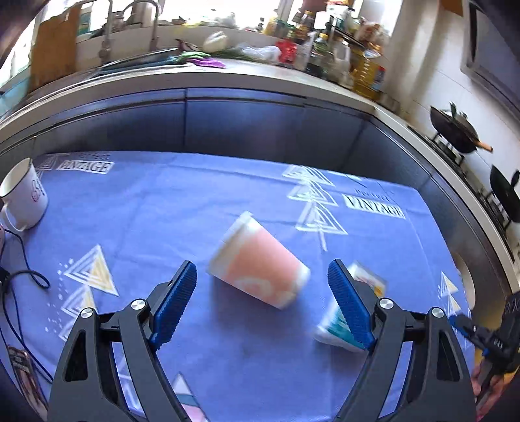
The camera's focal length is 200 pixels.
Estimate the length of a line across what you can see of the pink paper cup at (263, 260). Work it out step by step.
True size ≈ 5.6 cm
Edge pixels: (241, 290), (278, 241)
Apparent size = √((278 - 241)² + (290 - 241)²) = 61 px
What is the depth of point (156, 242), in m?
0.22
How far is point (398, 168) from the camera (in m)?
0.65
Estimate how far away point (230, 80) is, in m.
0.41
